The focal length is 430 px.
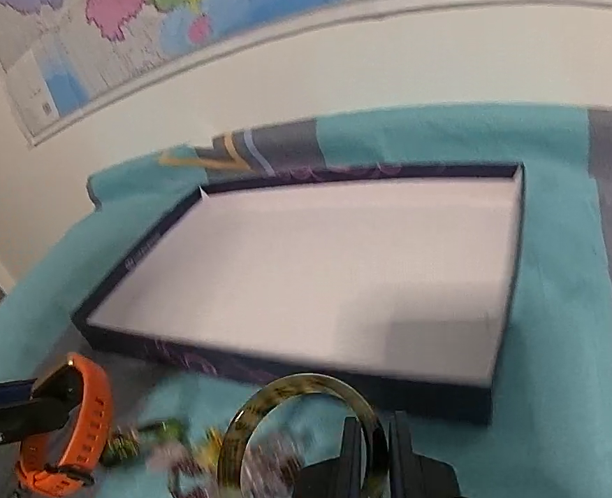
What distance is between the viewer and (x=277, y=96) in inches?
17.22

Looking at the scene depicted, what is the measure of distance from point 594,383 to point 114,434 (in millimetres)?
258

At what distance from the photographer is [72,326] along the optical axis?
1.141 feet

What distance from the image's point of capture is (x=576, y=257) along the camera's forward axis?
0.706 feet

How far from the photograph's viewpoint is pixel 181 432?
0.675 ft

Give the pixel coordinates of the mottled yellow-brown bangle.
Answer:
[300, 442]

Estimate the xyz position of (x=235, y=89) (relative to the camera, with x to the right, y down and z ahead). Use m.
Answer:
(-0.083, -0.179, 0.456)

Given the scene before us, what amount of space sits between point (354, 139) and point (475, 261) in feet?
0.670

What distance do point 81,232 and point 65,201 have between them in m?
0.277

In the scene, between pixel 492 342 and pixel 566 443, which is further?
pixel 492 342

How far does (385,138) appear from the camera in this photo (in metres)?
0.387

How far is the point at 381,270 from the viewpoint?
261mm

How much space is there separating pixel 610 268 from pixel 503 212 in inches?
3.53

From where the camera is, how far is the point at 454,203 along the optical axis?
29.5 cm

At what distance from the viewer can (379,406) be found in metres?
0.176

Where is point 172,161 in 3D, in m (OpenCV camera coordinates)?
(-0.173, -0.116, 0.531)

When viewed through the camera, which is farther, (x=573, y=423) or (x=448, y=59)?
(x=448, y=59)

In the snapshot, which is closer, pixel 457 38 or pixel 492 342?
pixel 492 342
